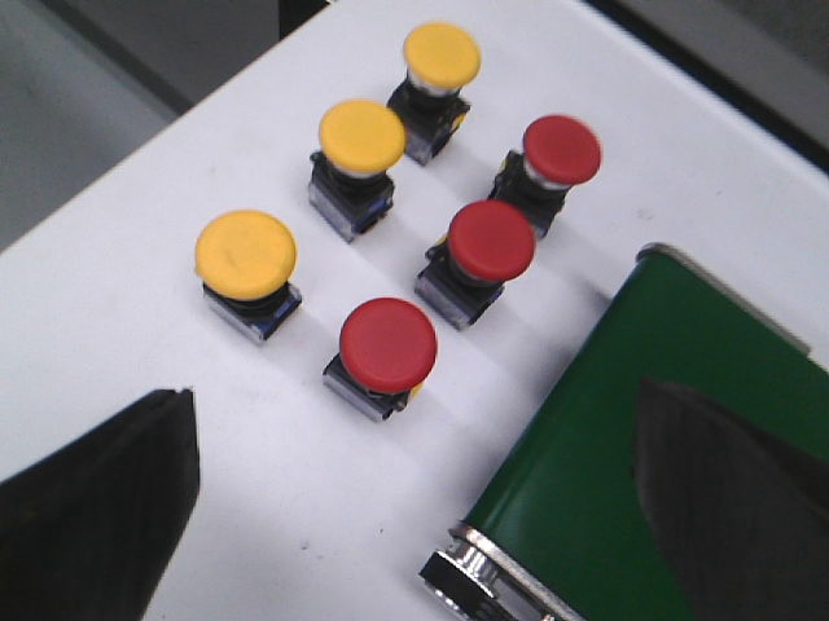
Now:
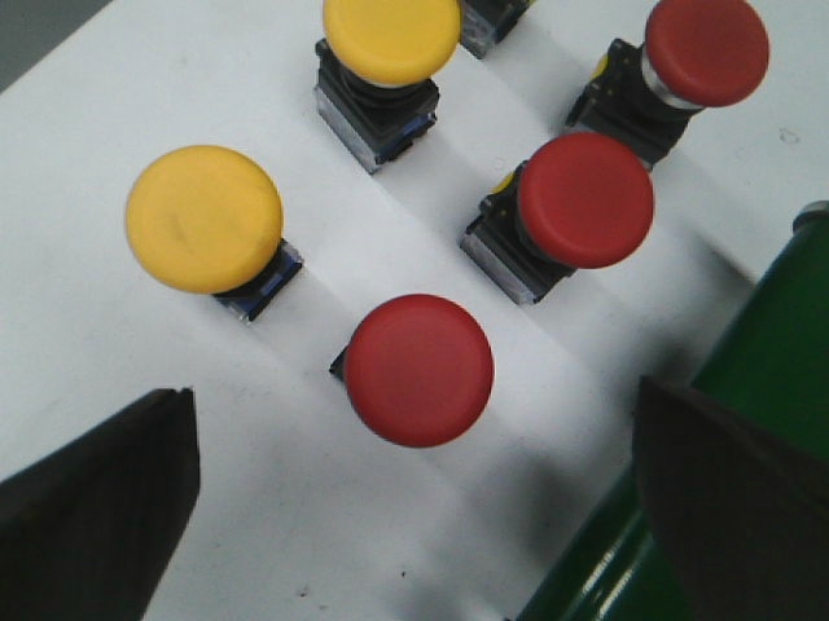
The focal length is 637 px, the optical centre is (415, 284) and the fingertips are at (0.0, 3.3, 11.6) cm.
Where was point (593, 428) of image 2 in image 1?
[517, 418]
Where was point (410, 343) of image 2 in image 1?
[381, 325]
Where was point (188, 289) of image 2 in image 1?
[235, 297]
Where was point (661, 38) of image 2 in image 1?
[531, 143]
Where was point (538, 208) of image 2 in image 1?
[460, 244]
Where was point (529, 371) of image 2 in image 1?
[470, 378]
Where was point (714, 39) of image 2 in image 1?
[565, 145]
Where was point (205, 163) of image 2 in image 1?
[247, 219]
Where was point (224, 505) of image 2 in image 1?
[243, 480]
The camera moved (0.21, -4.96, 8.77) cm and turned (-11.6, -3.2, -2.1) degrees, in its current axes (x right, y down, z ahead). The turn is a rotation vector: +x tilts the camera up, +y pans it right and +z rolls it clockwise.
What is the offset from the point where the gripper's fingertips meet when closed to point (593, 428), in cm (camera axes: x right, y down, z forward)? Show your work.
Same point in image 1: (517, 418)
Lens distortion: small
Without the rotation = (517, 418) rotated by (11.6, 3.2, 2.1) degrees = (549, 292)
Parallax in y = 292 − 428 = -136 px
Pixels from centre = 292 − 284 = 8 px
Depth = (focal length × move down − pixels from centre × move ahead) / parallax = (637 × (-4.96) − 8 × 8.77) / (-136) = (-3159.52 − 70.16) / (-136) = -3229.68 / (-136) = 23.7 cm
Right of the camera = (x − centre x) × depth / focal length = (593 − 415) × 23.7 / 637 = 6.6 cm
Down from the camera = (y − centre y) × depth / focal length = (428 − 284) × 23.7 / 637 = 5.4 cm
From the fingertips = (right, down, depth) − fingertips = (6.6, 5.4, 23.7) − (0.0, 3.3, 11.6) = (6.6, 2.1, 12.1) cm
Would the fingertips close on that exact spot? no
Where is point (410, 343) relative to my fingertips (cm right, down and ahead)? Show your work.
Same point in image 1: (381, 325)
Lens distortion: small
Without the rotation = (381, 325) rotated by (11.6, 3.2, 2.1) degrees = (417, 195)
Parallax in y = 195 − 343 = -148 px
Pixels from centre = 195 − 284 = -89 px
Depth = (focal length × move down − pixels from centre × move ahead) / parallax = (637 × (-4.96) − (-89) × 8.77) / (-148) = (-3159.52 − (-780.53)) / (-148) = -2378.99 / (-148) = 16.1 cm
Right of the camera = (x − centre x) × depth / focal length = (410 − 415) × 16.1 / 637 = -0.1 cm
Down from the camera = (y − centre y) × depth / focal length = (343 − 284) × 16.1 / 637 = 1.5 cm
From the fingertips = (right, down, depth) − fingertips = (-0.1, 1.5, 16.1) − (0.0, 3.3, 11.6) = (-0.1, -1.8, 4.5) cm
Would the fingertips close on that exact spot? no
